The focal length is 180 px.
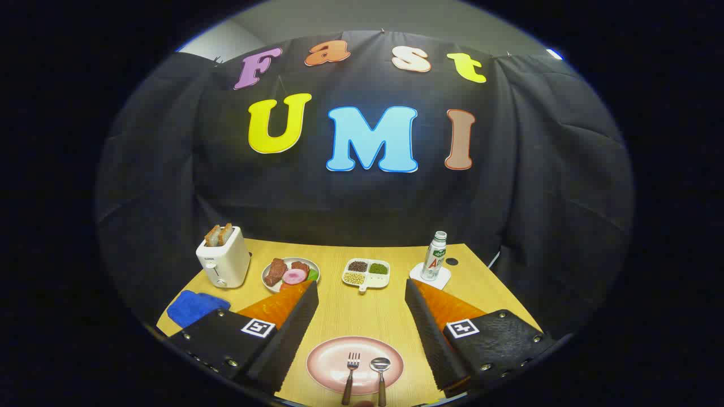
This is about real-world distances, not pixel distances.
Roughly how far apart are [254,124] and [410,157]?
67.4 centimetres

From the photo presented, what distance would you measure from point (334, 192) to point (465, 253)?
2.280ft

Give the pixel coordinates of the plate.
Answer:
(325, 362)

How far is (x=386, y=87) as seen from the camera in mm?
564

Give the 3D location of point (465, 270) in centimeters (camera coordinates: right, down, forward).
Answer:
(40.4, 29.8, 63.1)

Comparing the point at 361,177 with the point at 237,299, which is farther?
the point at 361,177

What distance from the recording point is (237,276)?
1.360 ft

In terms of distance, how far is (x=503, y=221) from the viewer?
762 millimetres

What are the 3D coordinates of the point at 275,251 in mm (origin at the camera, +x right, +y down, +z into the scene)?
(-386, 211, 681)

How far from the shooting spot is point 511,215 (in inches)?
27.81

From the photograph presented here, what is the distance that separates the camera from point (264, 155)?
0.629 m

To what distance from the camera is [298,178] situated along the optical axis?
676 millimetres

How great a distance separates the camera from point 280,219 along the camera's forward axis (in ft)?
2.386

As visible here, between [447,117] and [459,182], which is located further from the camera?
[459,182]

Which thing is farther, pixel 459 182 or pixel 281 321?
pixel 459 182

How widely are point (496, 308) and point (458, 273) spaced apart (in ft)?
0.834

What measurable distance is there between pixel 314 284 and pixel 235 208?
802mm

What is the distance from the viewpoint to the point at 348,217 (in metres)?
0.746
